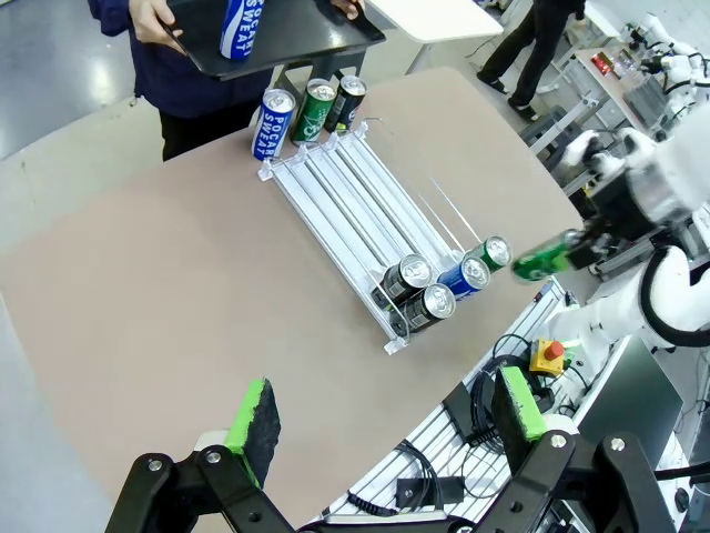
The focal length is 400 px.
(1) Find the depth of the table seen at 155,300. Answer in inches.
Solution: I'd say 21.0 in.
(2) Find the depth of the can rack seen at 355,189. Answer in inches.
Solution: I'd say 28.5 in.
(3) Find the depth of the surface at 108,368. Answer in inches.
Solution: I'd say 18.6 in.
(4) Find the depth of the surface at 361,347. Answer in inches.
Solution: I'd say 24.4 in.
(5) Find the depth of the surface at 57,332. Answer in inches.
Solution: I'd say 18.1 in.
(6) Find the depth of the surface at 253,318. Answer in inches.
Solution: I'd say 22.7 in.
